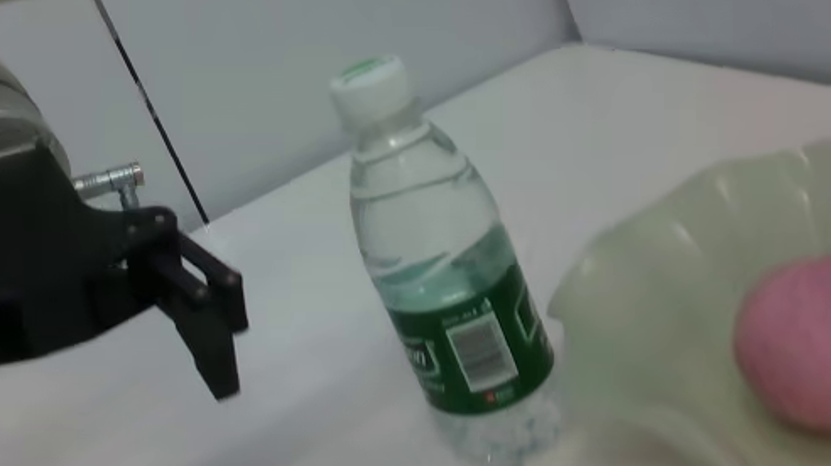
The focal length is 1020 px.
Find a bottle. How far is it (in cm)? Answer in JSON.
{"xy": [434, 243], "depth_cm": 40.0}
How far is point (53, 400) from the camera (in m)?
0.654
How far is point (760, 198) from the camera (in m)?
0.461
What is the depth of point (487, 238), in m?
0.407
